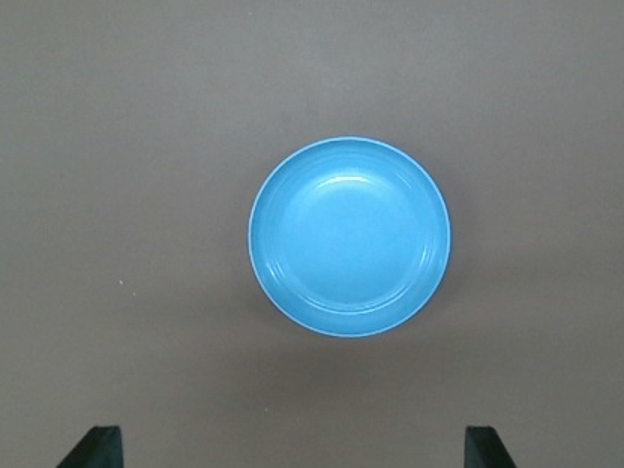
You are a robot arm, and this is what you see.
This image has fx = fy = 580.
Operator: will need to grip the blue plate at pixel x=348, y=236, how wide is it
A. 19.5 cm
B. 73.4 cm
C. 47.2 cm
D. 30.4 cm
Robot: A
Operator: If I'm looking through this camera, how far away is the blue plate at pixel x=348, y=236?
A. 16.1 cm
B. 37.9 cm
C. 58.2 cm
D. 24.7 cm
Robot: C
